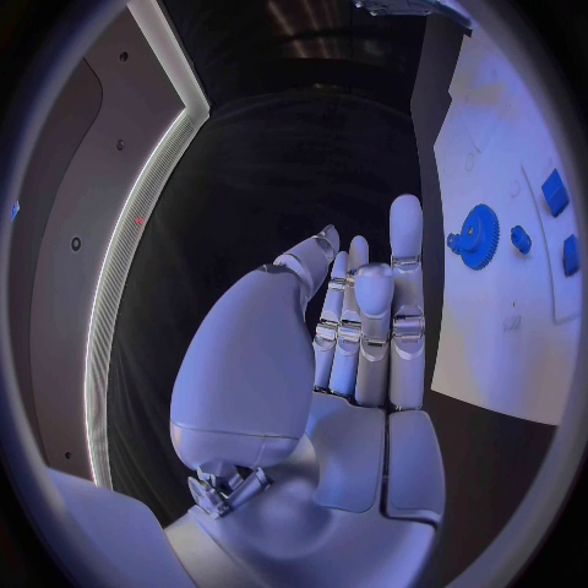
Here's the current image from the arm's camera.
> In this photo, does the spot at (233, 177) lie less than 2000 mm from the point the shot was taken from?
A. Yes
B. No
A. Yes
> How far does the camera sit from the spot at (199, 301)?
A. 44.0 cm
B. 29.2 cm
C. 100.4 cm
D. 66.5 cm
D. 66.5 cm
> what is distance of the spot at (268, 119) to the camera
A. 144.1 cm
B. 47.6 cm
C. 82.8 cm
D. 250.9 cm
C. 82.8 cm
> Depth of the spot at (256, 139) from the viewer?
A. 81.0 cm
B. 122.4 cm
A. 81.0 cm
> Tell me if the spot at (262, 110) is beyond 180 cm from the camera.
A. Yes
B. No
B. No
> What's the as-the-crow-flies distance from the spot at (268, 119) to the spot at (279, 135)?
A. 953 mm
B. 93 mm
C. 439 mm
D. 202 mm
D. 202 mm
